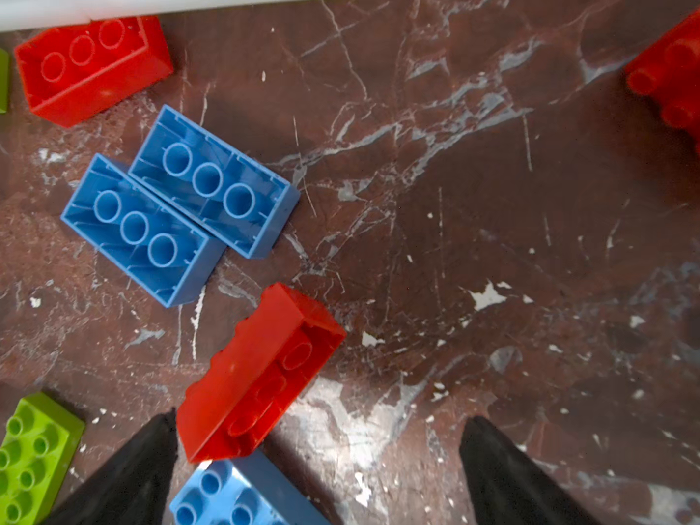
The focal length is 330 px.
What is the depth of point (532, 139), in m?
0.133
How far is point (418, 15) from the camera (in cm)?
14.4
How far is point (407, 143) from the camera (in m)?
0.142
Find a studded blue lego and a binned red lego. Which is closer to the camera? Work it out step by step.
Studded blue lego: pixel (197, 172), depth: about 13.5 cm
Binned red lego: pixel (282, 346), depth: about 11.1 cm
Comparison: 11.1 < 13.5
Closer: binned red lego
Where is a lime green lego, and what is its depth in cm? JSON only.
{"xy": [20, 487], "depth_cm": 15.7}
